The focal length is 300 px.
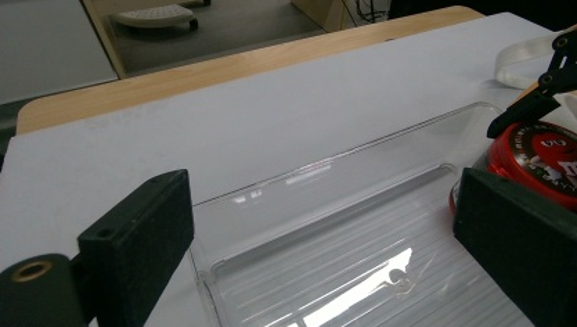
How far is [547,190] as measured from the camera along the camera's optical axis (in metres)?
0.168

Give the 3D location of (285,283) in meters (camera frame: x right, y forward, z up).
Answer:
(-0.002, 0.222, -0.089)

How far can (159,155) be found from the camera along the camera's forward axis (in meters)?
0.303

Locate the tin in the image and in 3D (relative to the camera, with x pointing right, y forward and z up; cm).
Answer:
(543, 161), at (15.4, 17.9, 0.1)

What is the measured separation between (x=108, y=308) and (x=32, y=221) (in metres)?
0.260

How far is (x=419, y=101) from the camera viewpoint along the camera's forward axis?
0.370 metres

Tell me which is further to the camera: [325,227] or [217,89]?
[217,89]

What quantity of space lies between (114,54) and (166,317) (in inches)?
52.50

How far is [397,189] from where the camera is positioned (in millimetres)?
279

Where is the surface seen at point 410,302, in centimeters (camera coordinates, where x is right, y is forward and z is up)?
(8.7, 21.3, -10.0)

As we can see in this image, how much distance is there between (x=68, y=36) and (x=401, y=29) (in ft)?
3.903

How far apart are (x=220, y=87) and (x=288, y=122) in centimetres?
10.6

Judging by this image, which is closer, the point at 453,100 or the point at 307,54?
the point at 453,100

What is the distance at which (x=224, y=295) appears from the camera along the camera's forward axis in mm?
216

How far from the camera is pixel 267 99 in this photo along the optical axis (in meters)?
0.368

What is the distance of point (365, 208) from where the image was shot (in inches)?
10.42

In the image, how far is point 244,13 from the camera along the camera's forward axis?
1.884 meters

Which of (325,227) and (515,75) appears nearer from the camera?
(325,227)
